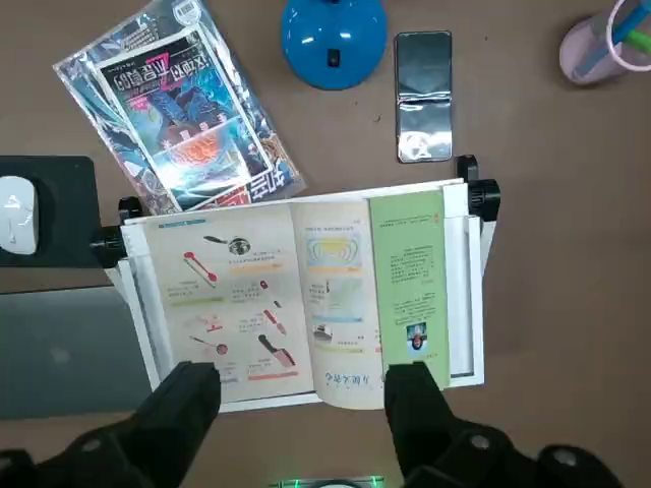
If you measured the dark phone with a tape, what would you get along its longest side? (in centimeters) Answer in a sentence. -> It's 16.8 centimetres long.
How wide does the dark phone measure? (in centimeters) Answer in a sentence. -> I'd say 7.6 centimetres.
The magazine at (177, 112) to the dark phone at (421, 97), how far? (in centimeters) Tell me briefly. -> About 32.4 centimetres apart.
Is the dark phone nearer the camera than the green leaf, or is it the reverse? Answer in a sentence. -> The green leaf sits closer.
